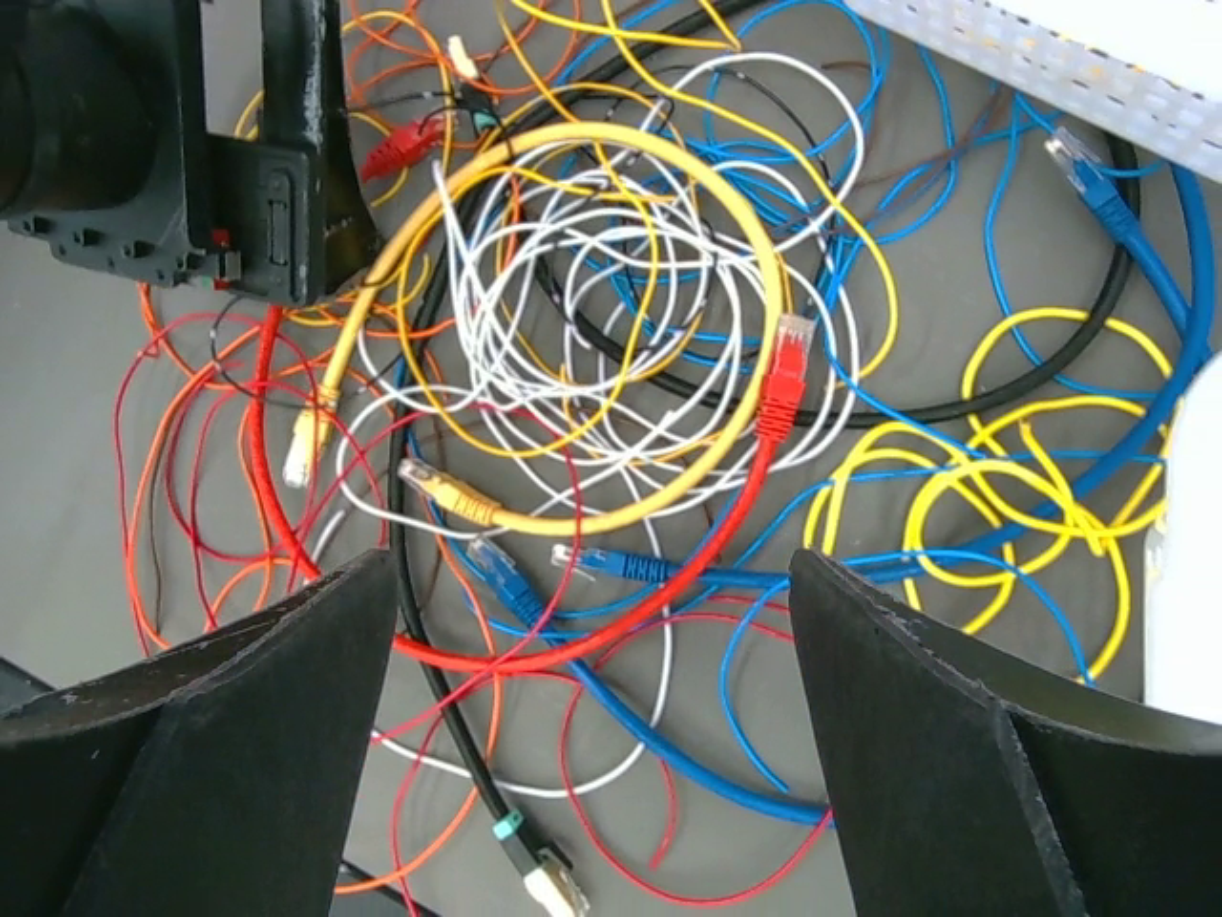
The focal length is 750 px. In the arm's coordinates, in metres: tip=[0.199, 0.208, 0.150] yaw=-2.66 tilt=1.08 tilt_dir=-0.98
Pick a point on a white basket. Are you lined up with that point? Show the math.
White basket: at (1100, 75)
Going straight down, the gripper lands at: (665, 586)
Gap right in the picture ≈ 0.133 m
Gap up in the picture ≈ 0.139 m
Picture right, in the arm's axes = (cos(yaw), sin(yaw)) = (cos(-2.66), sin(-2.66)) = (-0.886, -0.463)
Picture up, in the arm's axes = (-sin(yaw), cos(yaw)) = (0.463, -0.886)
Move = gap right · picture right + gap up · picture up = 0.133 · (-0.886, -0.463) + 0.139 · (0.463, -0.886) = (-0.053, -0.185) m
Goal = tip + move = (0.199, 0.208) + (-0.053, -0.185) = (0.146, 0.023) m
Length of the move = √((-0.053)² + (-0.185)²) = 0.192 m
Lined up (within 0.02 m)? 0.192 ≥ 0.02, so no
